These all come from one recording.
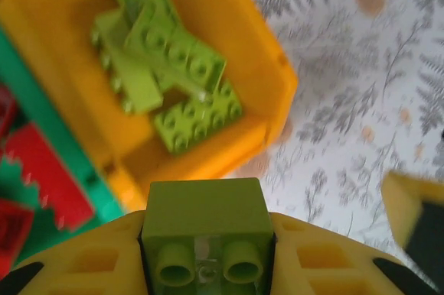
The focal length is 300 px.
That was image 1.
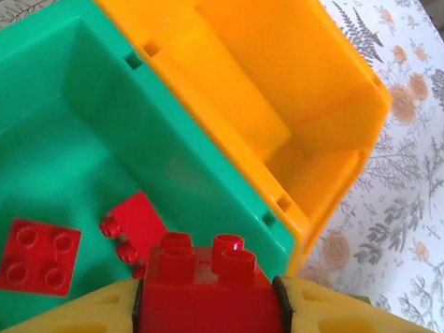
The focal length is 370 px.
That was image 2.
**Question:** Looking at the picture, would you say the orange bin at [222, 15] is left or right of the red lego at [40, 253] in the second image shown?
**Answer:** right

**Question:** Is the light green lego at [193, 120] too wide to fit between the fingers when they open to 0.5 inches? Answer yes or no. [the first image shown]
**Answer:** yes

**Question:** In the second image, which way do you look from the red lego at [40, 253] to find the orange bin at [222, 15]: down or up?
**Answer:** up

